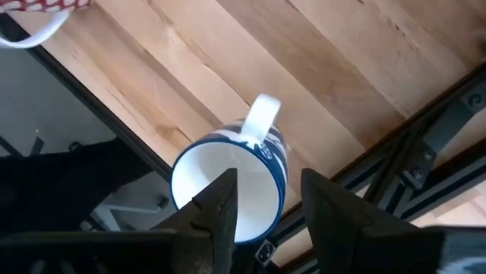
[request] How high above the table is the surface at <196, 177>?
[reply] 83 mm
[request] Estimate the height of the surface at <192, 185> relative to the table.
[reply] 89 mm
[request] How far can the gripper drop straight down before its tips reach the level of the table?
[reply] 152 mm
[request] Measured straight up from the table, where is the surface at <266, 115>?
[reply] 91 mm
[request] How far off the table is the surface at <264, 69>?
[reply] 0 mm
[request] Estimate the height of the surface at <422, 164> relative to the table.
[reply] 51 mm
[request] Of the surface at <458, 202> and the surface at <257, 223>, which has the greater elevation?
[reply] the surface at <257, 223>
